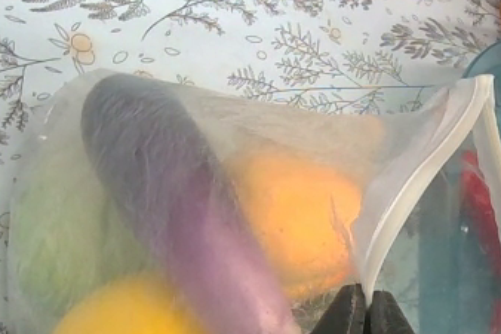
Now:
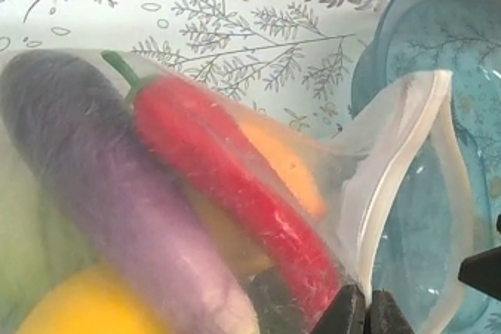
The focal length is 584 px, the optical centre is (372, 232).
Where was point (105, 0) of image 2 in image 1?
[215, 29]
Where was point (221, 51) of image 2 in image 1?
[310, 86]
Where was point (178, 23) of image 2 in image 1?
[275, 56]
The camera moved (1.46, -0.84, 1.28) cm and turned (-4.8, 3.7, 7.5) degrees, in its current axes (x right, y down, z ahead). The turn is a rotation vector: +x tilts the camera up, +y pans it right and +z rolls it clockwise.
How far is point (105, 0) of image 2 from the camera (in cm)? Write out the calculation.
Match in image 1: (215, 29)
Lens distortion: small
Without the rotation = (215, 29) rotated by (4.8, -3.7, -7.5) degrees = (138, -6)
Disparity in x = 138 - 105 = 33 px
Pixels from centre = 138 - 372 = -234 px
Depth = (focal length * move right - pixels from centre * move ahead) / disparity = (584 * 1.46 - (-234) * 1.28) / 33 = (852.64 - (-299.52)) / 33 = 1152.16 / 33 = 34.9 cm
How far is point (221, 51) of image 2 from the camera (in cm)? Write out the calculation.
Match in image 1: (310, 86)
Lens distortion: small
Without the rotation = (310, 86) rotated by (4.8, -3.7, -7.5) degrees = (247, 43)
Disparity in x = 247 - 221 = 26 px
Pixels from centre = 247 - 372 = -125 px
Depth = (focal length * move right - pixels from centre * move ahead) / disparity = (584 * 1.46 - (-125) * 1.28) / 26 = (852.64 - (-160)) / 26 = 1012.64 / 26 = 38.9 cm
